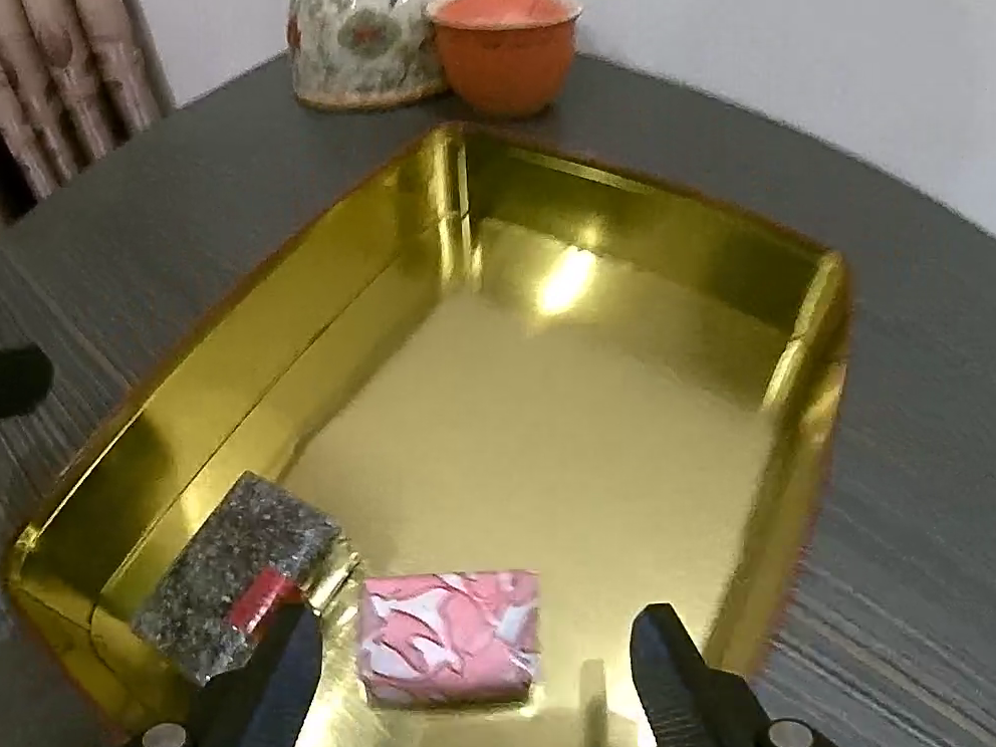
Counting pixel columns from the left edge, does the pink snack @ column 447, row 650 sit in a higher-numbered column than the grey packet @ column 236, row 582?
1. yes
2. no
1
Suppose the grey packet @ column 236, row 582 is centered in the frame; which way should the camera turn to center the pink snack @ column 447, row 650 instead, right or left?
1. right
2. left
1
